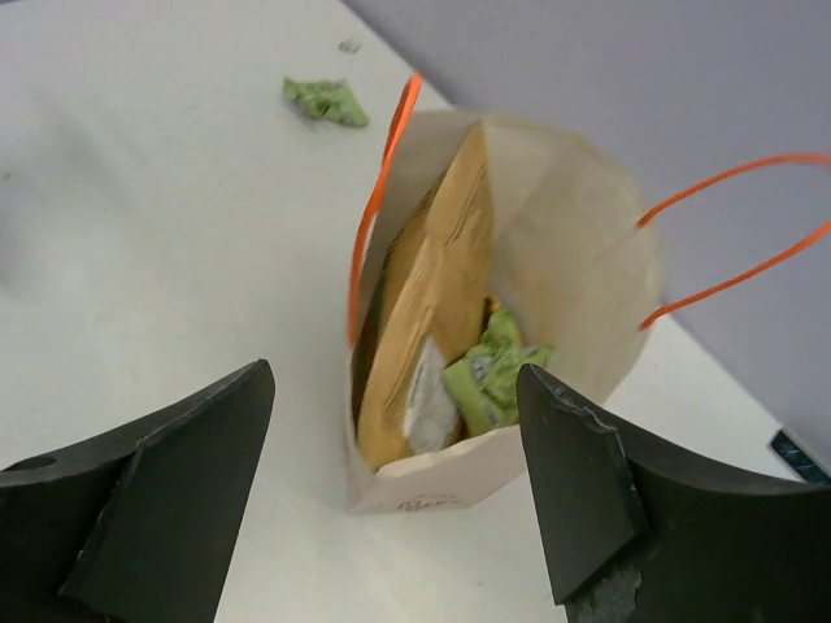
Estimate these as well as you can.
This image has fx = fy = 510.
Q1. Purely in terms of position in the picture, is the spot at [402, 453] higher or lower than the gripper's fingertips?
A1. lower

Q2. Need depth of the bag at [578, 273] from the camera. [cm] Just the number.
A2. 36.2

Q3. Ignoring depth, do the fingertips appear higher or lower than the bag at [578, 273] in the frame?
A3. lower

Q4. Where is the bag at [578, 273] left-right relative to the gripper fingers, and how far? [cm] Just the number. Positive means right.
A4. 12.1

